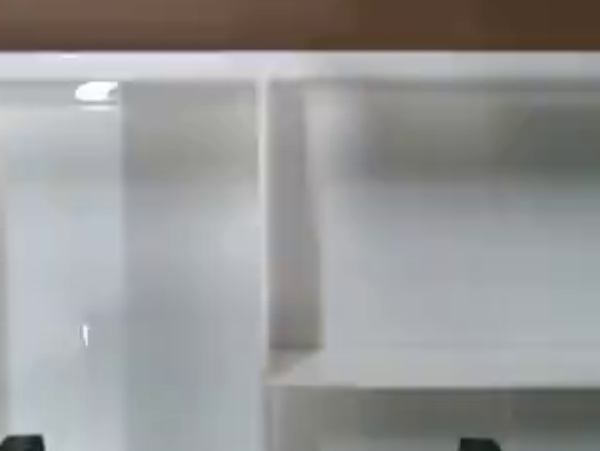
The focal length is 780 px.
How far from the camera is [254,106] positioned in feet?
0.632

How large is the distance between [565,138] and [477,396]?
0.070 metres

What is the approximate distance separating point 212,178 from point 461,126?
0.065m

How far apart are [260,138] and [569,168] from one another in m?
0.080

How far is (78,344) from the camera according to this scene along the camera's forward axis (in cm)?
19.9

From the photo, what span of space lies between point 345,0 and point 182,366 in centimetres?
10.3

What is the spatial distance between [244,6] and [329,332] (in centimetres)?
8.6

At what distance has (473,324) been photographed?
19.9 centimetres

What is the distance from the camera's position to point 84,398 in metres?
0.199

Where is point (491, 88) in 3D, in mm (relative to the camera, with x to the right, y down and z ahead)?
(48, -34, 192)

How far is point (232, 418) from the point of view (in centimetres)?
19.9

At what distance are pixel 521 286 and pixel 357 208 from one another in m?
0.046

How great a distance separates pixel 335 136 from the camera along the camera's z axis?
0.196 meters

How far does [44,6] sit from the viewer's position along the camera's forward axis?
19.7cm

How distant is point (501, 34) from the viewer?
19.8cm

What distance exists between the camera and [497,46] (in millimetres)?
198

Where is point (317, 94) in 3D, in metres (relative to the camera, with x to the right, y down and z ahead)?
(0.004, -0.033, 0.193)

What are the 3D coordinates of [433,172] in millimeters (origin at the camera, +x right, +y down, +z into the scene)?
(34, -14, 198)
